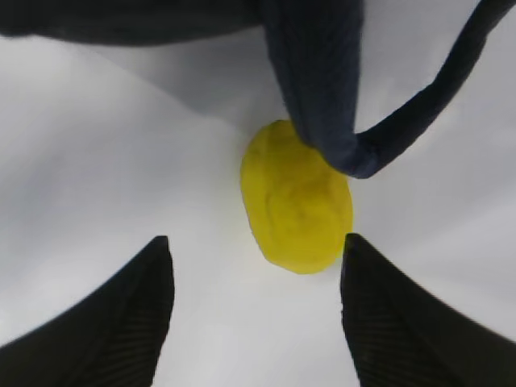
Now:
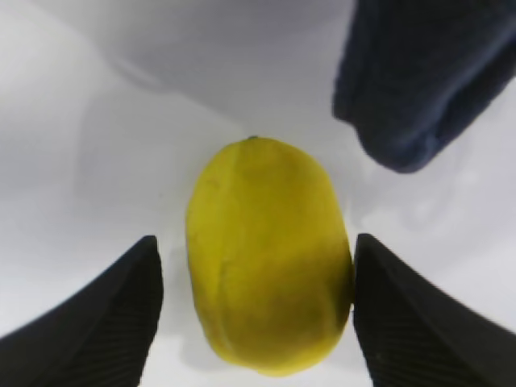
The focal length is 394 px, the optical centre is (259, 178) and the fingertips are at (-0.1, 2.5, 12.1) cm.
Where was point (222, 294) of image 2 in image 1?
[267, 214]
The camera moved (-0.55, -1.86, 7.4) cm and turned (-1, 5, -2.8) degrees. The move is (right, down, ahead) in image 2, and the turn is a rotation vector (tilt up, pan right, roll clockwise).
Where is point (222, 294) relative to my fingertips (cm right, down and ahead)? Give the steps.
Match in image 1: (267, 214)
Lens distortion: small
Without the rotation = (267, 214) rotated by (1, -5, 2.8) degrees = (231, 207)
Shift in y = 207 − 294 = -87 px
Pixels from centre = 207 − 178 = 29 px
Depth = (focal length × move down − pixels from centre × move ahead) / shift = (394 × (-1.86) − 29 × 7.4) / (-87) = (-732.84 − 214.6) / (-87) = -947.44 / (-87) = 10.9 cm
Right of the camera = (x − centre x) × depth / focal length = (222 − 259) × 10.9 / 394 = -1.0 cm
Down from the camera = (y − centre y) × depth / focal length = (294 − 178) × 10.9 / 394 = 3.2 cm
Offset = (right, down, depth) − fingertips = (-1.0, 3.2, 10.9) − (-0.1, 2.5, 12.1) = (-0.9, 0.7, -1.2) cm
Between the fingers? yes
